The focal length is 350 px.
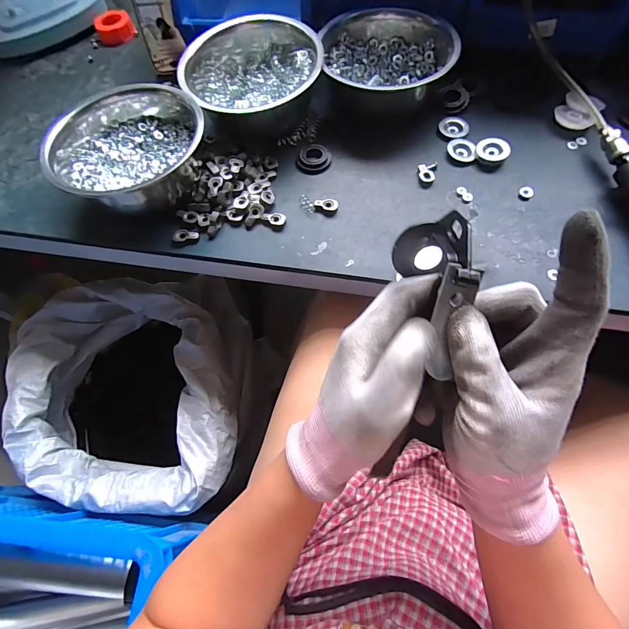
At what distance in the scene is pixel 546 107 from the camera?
1.569ft

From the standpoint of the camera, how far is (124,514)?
1.676 ft

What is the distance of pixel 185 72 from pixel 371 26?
9.68 inches

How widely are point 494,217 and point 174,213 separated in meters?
0.387

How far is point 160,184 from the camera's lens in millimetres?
417

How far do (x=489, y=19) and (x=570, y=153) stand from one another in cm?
20.7

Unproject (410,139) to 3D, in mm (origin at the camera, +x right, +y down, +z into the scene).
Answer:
(132, -241, 482)

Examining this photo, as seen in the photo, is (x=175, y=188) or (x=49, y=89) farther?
(x=49, y=89)

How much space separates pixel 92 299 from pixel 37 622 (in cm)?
54.2

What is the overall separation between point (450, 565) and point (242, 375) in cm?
45.1

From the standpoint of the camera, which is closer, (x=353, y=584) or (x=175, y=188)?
(x=353, y=584)

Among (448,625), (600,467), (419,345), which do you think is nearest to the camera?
(419,345)

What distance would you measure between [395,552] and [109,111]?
55.2cm

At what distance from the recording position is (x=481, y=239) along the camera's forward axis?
40.4cm

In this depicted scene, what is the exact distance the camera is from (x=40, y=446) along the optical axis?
1.778 feet

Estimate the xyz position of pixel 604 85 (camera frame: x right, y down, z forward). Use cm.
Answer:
(42.6, -33.7, 51.4)

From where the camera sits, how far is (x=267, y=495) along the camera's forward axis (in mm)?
240

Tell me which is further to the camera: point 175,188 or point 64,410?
point 64,410

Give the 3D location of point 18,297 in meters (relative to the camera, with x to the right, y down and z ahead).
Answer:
(-0.701, -0.041, 0.836)

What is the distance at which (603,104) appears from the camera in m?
0.460

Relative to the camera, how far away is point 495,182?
43.5 cm

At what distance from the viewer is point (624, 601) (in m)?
0.348

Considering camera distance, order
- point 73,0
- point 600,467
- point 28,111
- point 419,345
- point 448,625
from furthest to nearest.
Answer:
point 73,0 > point 28,111 > point 600,467 > point 448,625 > point 419,345
